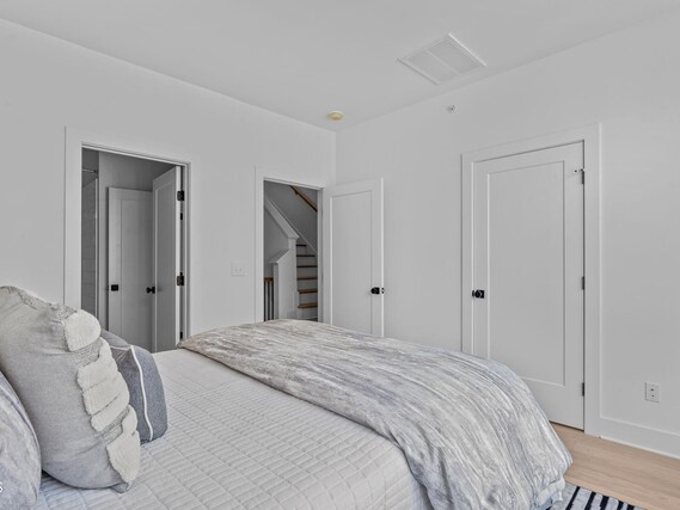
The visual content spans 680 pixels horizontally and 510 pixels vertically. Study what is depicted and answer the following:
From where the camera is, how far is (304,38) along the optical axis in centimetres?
268

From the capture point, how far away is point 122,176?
4.34m

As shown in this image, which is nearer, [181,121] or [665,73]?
[665,73]

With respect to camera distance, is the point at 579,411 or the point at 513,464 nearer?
the point at 513,464

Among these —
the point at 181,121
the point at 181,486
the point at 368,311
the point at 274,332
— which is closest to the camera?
the point at 181,486

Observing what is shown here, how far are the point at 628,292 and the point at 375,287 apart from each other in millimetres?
2078

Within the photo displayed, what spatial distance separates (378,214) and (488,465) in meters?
2.86

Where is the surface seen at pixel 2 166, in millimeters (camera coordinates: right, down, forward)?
(-2131, -560, 2504)

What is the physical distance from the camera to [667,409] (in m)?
2.38

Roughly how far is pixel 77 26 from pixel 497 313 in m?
3.65

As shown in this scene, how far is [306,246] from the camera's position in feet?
20.5

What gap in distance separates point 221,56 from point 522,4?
207 cm

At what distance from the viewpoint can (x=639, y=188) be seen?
98.7 inches

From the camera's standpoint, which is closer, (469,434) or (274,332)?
(469,434)

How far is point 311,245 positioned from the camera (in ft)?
20.4

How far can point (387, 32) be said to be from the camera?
2.60m

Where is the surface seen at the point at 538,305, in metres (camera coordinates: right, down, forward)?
(1.52, 0.38, 2.97)

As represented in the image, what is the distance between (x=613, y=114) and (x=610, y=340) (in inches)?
60.5

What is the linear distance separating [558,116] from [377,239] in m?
1.85

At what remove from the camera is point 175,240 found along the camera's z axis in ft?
11.5

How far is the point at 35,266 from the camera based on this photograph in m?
2.61

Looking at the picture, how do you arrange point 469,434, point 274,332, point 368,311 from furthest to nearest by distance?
1. point 368,311
2. point 274,332
3. point 469,434

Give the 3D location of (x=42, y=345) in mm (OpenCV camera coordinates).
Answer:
(-664, 203, 882)
